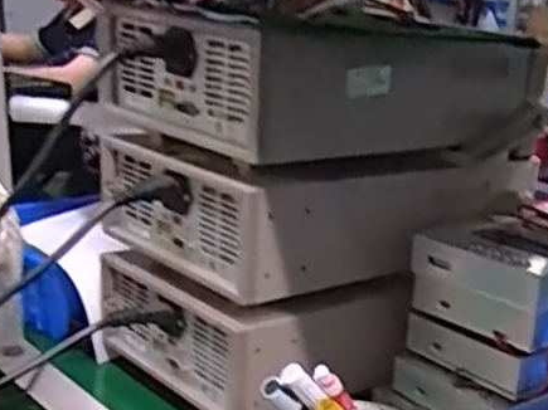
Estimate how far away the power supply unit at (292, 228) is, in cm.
78.2
